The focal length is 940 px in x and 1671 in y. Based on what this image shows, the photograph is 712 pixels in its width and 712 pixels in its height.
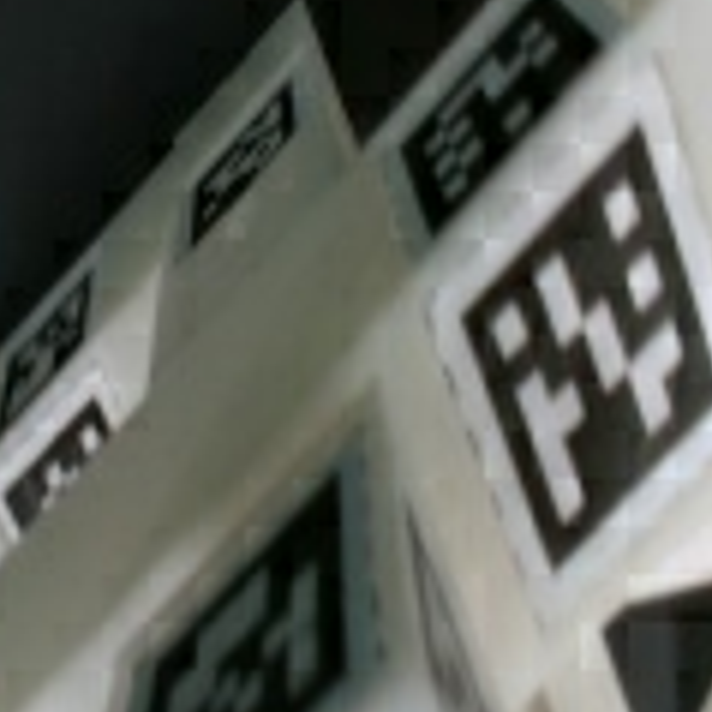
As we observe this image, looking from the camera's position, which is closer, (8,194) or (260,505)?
(260,505)

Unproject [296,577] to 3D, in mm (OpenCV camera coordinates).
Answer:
(-5, 9, 72)

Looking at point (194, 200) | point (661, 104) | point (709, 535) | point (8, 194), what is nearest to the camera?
point (661, 104)

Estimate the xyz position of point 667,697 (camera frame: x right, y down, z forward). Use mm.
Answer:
(70, 43, 221)

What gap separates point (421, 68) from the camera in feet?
0.614

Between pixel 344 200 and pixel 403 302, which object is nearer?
pixel 403 302

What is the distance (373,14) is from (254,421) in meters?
0.102

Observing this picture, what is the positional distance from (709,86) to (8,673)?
7.5 cm

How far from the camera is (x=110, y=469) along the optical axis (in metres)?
0.107

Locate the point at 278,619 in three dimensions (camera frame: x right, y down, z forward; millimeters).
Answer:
(-6, 11, 71)

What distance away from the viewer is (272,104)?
15.1cm

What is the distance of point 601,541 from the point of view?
0.309ft

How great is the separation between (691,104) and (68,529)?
70 millimetres

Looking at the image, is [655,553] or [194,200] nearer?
[655,553]

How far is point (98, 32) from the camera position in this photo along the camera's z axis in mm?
178

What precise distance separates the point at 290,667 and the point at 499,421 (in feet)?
0.103

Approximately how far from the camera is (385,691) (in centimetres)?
5.7

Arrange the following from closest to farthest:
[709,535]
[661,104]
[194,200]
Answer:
1. [661,104]
2. [709,535]
3. [194,200]

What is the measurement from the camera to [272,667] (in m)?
0.067

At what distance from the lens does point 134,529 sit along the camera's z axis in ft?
0.314

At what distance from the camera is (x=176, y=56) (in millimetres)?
181

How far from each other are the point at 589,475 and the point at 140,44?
11.5 centimetres
